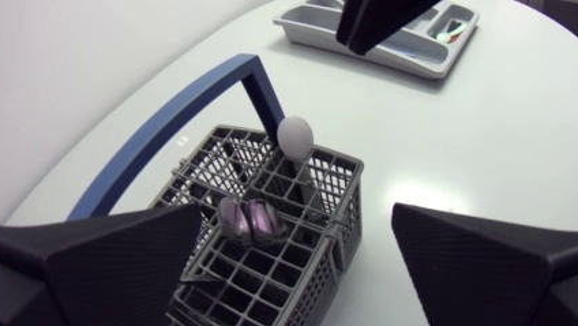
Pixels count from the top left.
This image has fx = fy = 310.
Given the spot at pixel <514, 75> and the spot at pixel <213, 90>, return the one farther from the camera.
The spot at pixel <514, 75>, it's more distant.
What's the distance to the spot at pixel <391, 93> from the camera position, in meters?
Around 0.445 m.
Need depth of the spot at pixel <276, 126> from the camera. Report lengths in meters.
The camera is 0.234 m from the spot at pixel <276, 126>.
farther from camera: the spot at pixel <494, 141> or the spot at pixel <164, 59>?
The spot at pixel <164, 59>, by depth.
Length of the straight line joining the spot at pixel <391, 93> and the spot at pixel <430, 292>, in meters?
Approximately 0.408 m.
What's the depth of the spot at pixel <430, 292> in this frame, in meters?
Close to 0.082 m.
